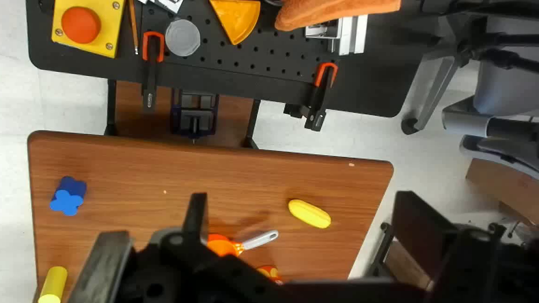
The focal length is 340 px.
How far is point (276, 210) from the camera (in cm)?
60.0
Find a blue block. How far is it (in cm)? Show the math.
Location: (69, 194)
Edge pixels: (62, 211), (76, 180)
Apparent size = √((76 - 62)² + (211 - 180)²) = 34 px
Real size ≈ 4.6 cm
Distance = focal length · real size / apparent size = 340 · 4.6 / 34 = 46.0 cm
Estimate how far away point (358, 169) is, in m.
0.596
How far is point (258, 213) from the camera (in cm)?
59.5
